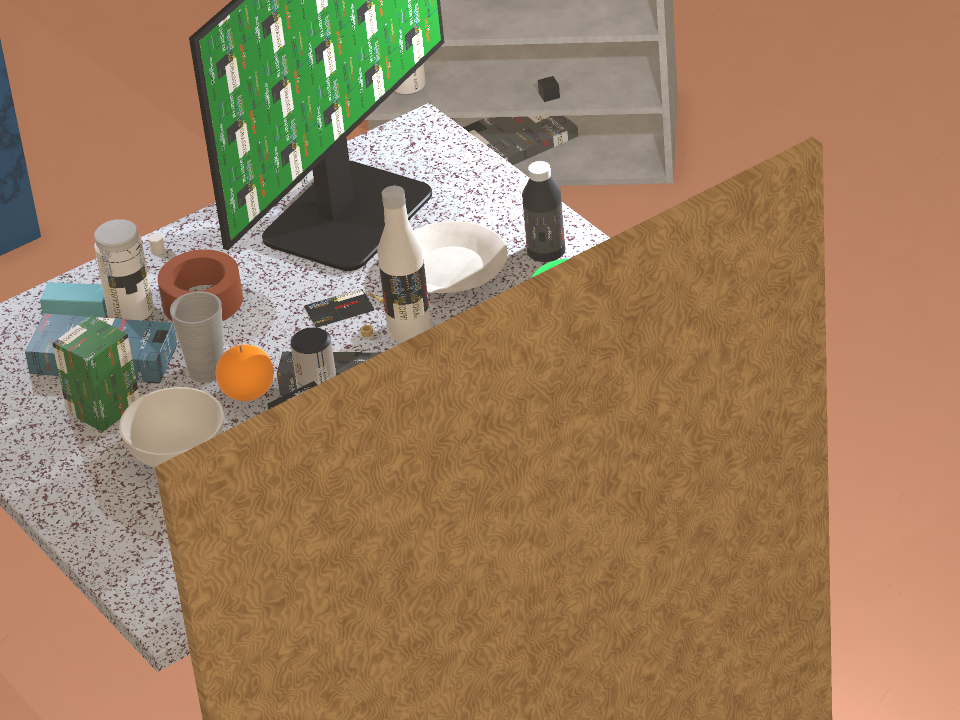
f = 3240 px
What distance separates the spot at column 388, row 243 from the camera (meters)?
4.30
Which of these two is further from the camera: the monitor located at column 303, row 115, the spot at column 114, row 90?
spot at column 114, row 90
what depth is the card located at column 339, row 308 at
Give it in meters.
4.46
Is the jar located at column 123, row 270 at less than 3.4 m from the camera? True or false?
False
what depth is the spot at column 538, row 226 at
Give it in meters.
4.47
Which object, the spot at column 692, row 291 or the spot at column 408, row 6, has more distance to the camera?
spot at column 408, row 6
Determine the distance from the spot at column 538, row 226 to the jar located at column 123, row 270. Give it in meters.
0.57
If I'm looking through this camera, how far away is the spot at column 210, row 271 (meters)?
4.51
